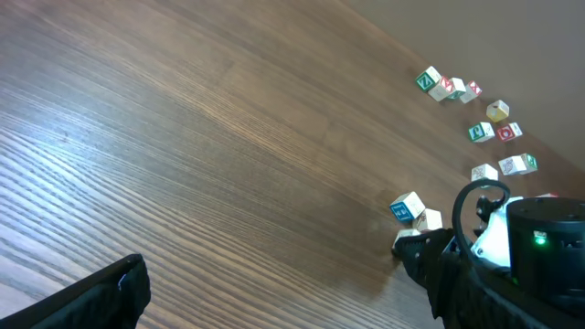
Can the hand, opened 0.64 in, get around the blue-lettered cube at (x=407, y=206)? Nope
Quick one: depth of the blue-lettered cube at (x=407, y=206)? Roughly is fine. 16 in
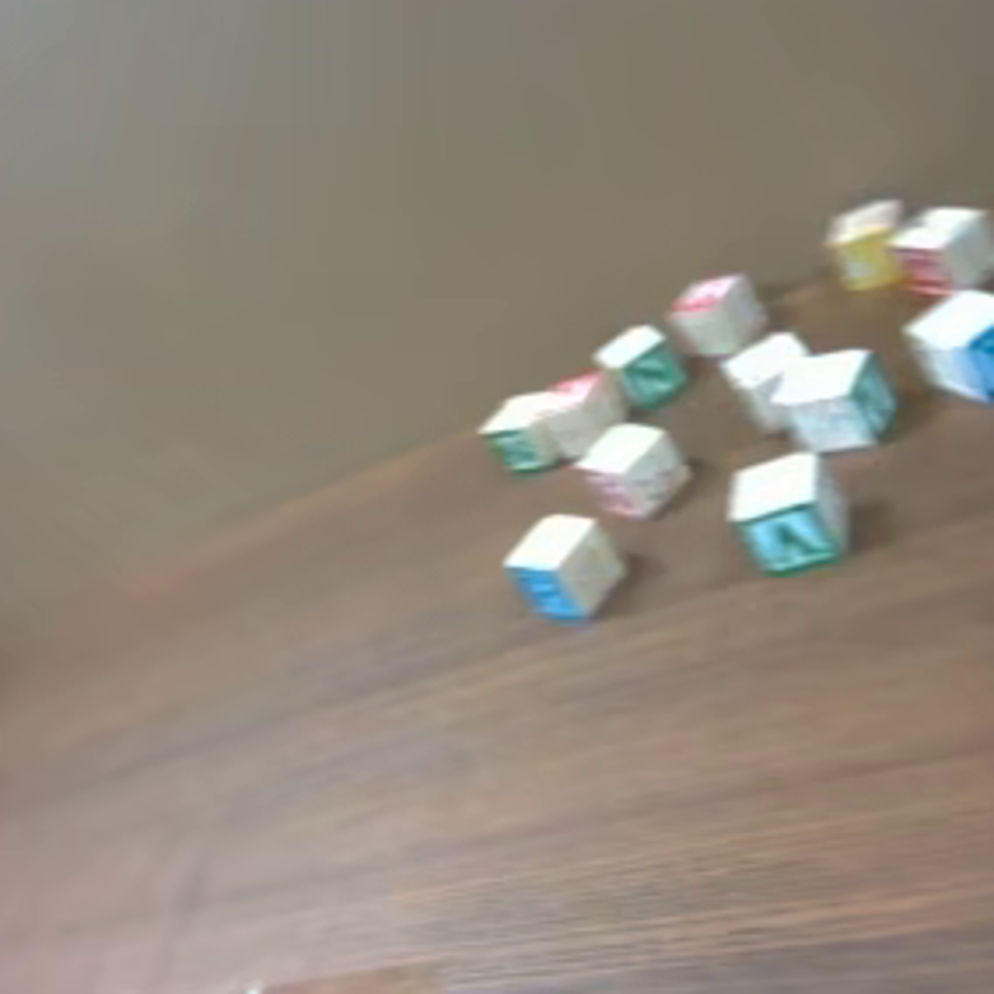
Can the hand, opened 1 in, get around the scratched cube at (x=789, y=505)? Nope
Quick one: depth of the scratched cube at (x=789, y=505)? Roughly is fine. 16 in
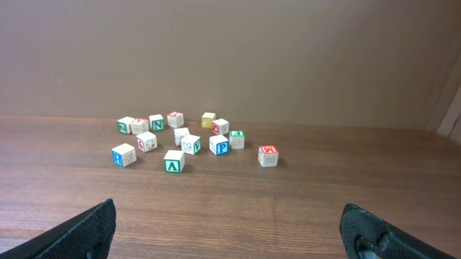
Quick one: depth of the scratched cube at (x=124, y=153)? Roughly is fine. 17 in
